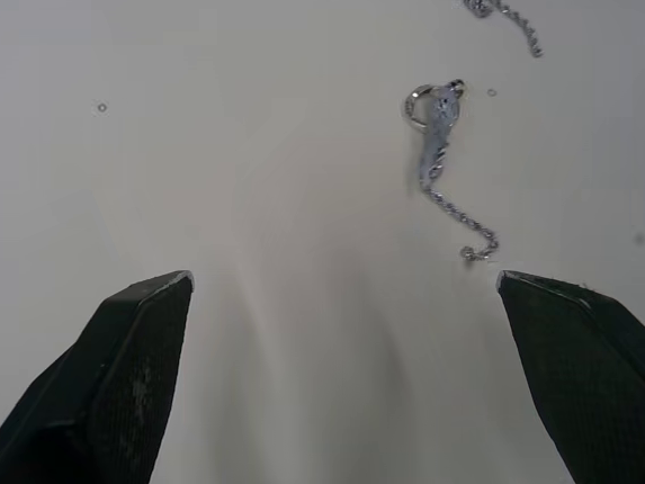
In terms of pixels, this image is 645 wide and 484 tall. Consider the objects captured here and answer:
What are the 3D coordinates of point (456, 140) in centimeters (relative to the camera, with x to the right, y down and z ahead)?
(5.2, -3.9, 17.2)

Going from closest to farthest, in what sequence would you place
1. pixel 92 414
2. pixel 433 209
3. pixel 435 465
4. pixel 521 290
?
pixel 92 414
pixel 521 290
pixel 435 465
pixel 433 209

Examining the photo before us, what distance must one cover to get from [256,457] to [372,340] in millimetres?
51

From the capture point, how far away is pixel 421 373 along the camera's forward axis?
0.143 metres

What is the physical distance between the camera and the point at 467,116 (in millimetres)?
176

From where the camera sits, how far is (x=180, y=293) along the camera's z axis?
0.092 metres

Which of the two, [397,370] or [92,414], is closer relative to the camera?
[92,414]

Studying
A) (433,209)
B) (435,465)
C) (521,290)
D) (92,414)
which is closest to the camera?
(92,414)

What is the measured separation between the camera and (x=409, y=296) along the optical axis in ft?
0.502

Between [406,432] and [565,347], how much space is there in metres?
0.074

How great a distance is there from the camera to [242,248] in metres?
0.155

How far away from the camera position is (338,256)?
6.16 inches

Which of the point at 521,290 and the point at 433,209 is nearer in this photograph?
the point at 521,290

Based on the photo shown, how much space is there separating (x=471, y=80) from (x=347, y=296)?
10.4 cm

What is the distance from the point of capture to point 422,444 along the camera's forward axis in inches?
5.31

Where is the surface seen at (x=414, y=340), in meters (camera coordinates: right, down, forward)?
(0.030, 0.033, 0.148)

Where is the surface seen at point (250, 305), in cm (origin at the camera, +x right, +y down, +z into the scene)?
(-2.4, 2.2, 14.9)

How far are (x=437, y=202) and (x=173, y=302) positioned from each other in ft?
0.356

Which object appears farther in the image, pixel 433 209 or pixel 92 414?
pixel 433 209

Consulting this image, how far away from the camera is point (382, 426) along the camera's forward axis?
13.9 cm

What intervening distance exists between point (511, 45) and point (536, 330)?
14.8 centimetres

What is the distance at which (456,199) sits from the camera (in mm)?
165
